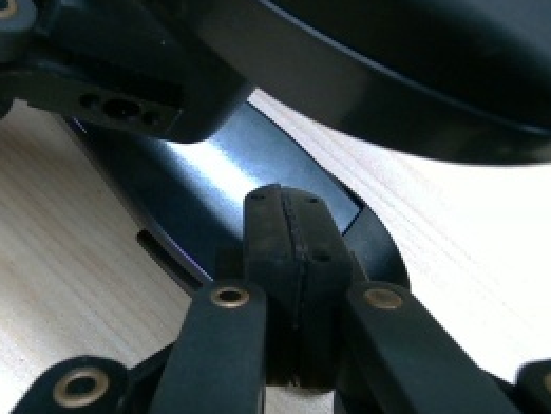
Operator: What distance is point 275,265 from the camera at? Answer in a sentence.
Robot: Point 275,265 lies at roughly 6.6cm from the camera.
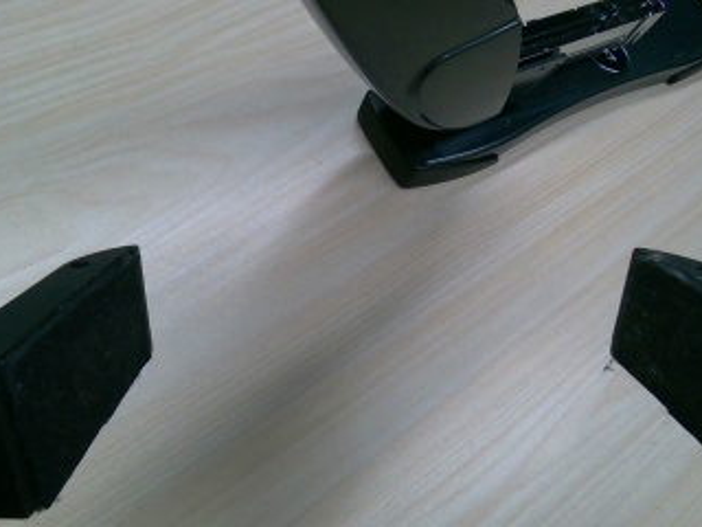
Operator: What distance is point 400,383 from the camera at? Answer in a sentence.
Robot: Point 400,383 lies at roughly 17.6cm from the camera.
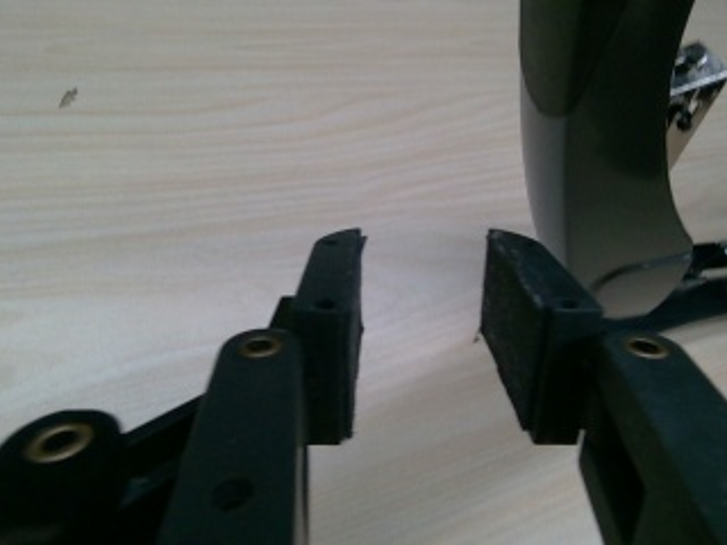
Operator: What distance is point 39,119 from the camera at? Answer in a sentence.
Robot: Point 39,119 lies at roughly 24.8cm from the camera.
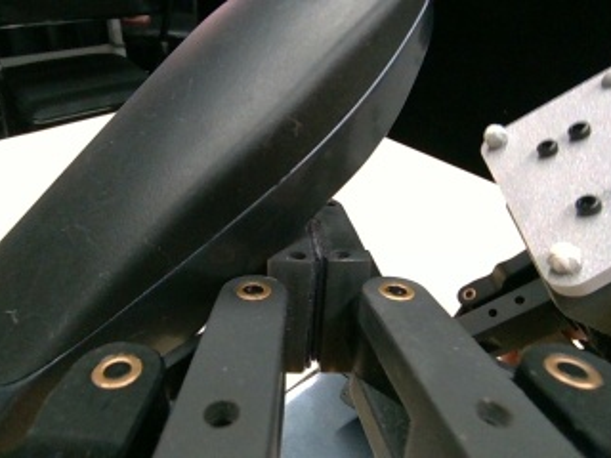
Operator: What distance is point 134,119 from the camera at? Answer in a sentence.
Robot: Point 134,119 lies at roughly 8.7cm from the camera.
